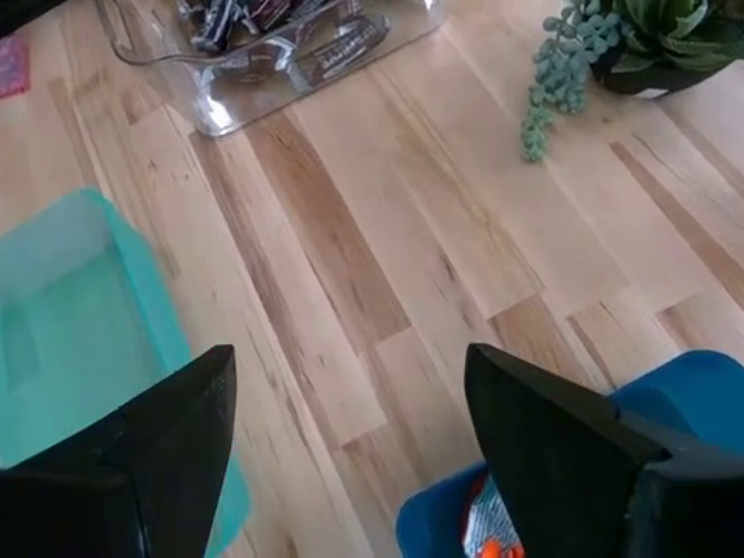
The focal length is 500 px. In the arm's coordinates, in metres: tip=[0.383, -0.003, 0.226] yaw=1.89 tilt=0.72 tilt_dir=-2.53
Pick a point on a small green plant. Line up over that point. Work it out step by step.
Small green plant: pixel (684, 36)
Spot straight below the gripper: (417, 421)
Error right in the picture ≈ 0.161 m
Error up in the picture ≈ 0.196 m
Picture right, in the arm's axes = (cos(yaw), sin(yaw)) = (cos(1.89), sin(1.89)) = (-0.314, 0.949)
Picture up, in the arm's axes = (-sin(yaw), cos(yaw)) = (-0.949, -0.314)
Move = error right · picture right + error up · picture up = 0.161 · (-0.314, 0.949) + 0.196 · (-0.949, -0.314) = (-0.237, 0.091) m
Target = tip + move = (0.383, -0.003) + (-0.237, 0.091) = (0.146, 0.088) m
Length of the move = √((-0.237)² + 0.091²) = 0.254 m
Lined up to begin with (within 0.02 m)? 0.254 ≥ 0.02, so no
